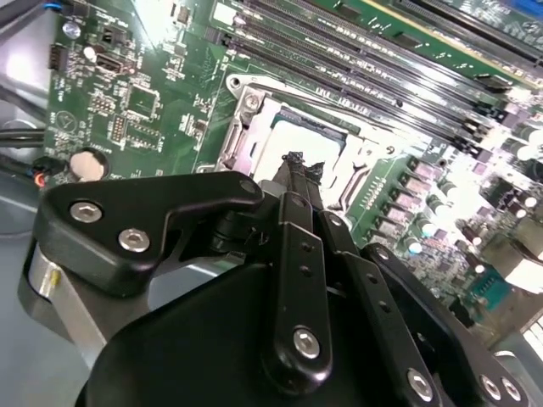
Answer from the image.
### What's the distance to the surface at 521,342 from the camera position in mm?
Approximately 198 mm.

### Work out how far the surface at 263,306 is from the surface at 521,342. Use mm.
Approximately 203 mm.

### Tell me how far into the scene the socket near 255,127 sits, measured from the camera. Use mm.
Approximately 182 mm.

### Distance of the socket near 255,127 relative to the chip near 293,136 in mm?
Approximately 21 mm.

### What is the true 3D distance from the surface at 289,125 to the surface at 15,82 in mm?
Approximately 169 mm.

